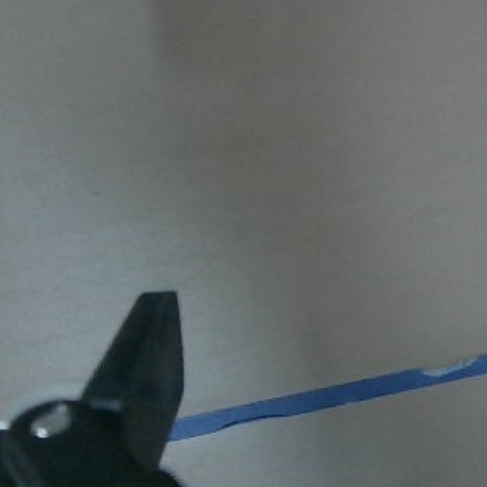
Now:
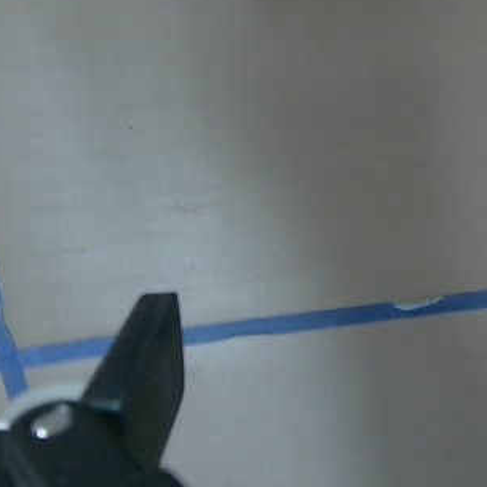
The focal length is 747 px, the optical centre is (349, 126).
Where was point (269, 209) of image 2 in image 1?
[271, 277]
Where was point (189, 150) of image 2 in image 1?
[170, 215]
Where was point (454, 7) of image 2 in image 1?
[485, 25]
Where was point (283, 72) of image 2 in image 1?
[282, 115]
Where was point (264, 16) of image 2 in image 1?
[255, 49]
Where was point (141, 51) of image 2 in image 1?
[103, 101]
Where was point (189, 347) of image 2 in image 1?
[183, 440]
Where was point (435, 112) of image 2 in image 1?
[464, 150]
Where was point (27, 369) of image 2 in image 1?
out of view
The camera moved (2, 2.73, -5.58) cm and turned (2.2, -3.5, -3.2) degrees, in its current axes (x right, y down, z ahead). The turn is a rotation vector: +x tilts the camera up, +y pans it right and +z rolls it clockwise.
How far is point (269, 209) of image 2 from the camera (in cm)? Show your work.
Match in image 1: (271, 277)
Lens distortion: small
Without the rotation = (271, 277) rotated by (-2.2, 3.5, 3.2) degrees = (307, 303)
Parallax in y = 303 − 209 = 94 px
Pixels from centre = 303 − 126 = 177 px
Depth = (focal length × move down − pixels from centre × move ahead) ÷ parallax = (747 × 2.73 − 177 × (-5.58)) ÷ 94 = (2039.31 − (-987.66)) ÷ 94 = 3026.97 ÷ 94 = 32.2 cm
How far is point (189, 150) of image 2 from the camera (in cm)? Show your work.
Match in image 1: (170, 215)
Lens distortion: small
Without the rotation = (170, 215) rotated by (-2.2, 3.5, 3.2) degrees = (211, 234)
Parallax in y = 234 − 150 = 84 px
Pixels from centre = 234 − 126 = 108 px
Depth = (focal length × move down − pixels from centre × move ahead) ÷ parallax = (747 × 2.73 − 108 × (-5.58)) ÷ 84 = (2039.31 − (-602.64)) ÷ 84 = 2641.95 ÷ 84 = 31.5 cm
